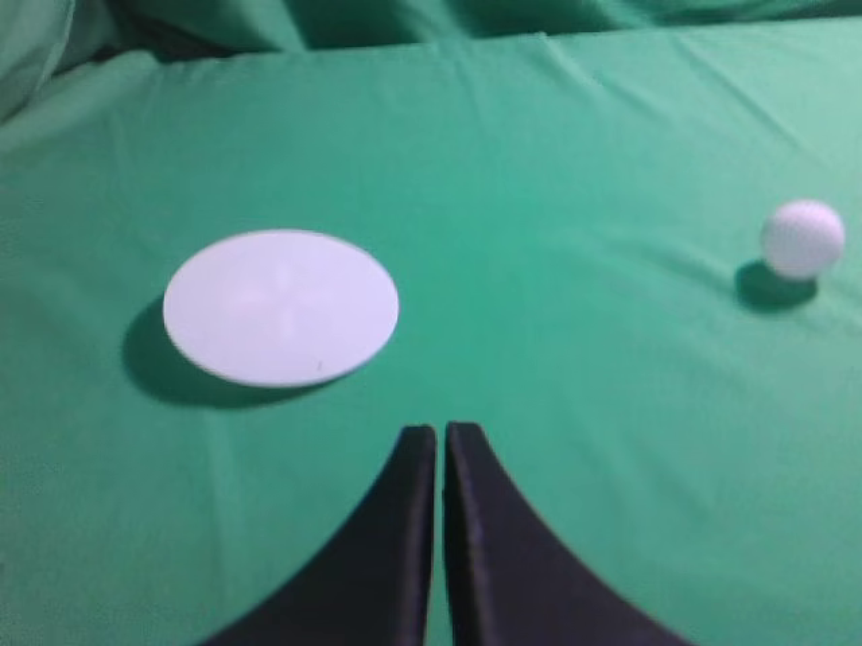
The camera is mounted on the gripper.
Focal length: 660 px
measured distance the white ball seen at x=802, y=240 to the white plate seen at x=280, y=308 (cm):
27.0
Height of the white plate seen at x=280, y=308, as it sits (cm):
1.6
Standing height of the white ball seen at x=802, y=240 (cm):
4.4
